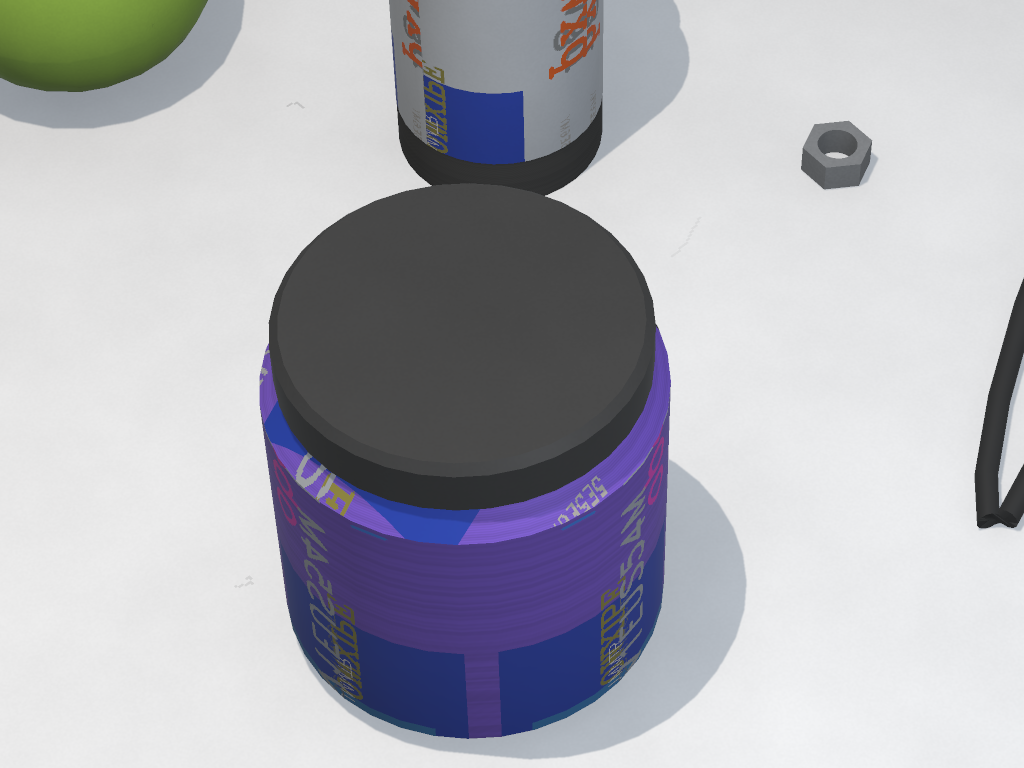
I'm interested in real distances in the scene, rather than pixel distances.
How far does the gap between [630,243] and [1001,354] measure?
0.100 metres

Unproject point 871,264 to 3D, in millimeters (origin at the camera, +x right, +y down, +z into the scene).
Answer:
(92, -31, 746)

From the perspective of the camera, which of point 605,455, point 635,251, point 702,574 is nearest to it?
point 605,455

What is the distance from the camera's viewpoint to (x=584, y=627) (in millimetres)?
630

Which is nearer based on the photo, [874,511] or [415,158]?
[874,511]

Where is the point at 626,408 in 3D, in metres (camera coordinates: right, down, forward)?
(0.023, 0.005, 0.594)

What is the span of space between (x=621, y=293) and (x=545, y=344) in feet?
0.069

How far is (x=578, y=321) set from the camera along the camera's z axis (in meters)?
0.605

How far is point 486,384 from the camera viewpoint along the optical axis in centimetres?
59.5

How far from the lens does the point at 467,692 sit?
0.636 m

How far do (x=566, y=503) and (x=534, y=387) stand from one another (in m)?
0.025

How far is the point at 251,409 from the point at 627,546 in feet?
0.443

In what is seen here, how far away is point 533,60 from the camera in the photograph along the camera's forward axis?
0.724m

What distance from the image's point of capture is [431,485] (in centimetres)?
58.5

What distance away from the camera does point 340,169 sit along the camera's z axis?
771mm

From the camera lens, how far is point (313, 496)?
60.2cm

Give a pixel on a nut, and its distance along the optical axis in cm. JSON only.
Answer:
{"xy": [837, 142], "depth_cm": 76.9}

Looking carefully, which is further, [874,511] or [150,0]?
[150,0]
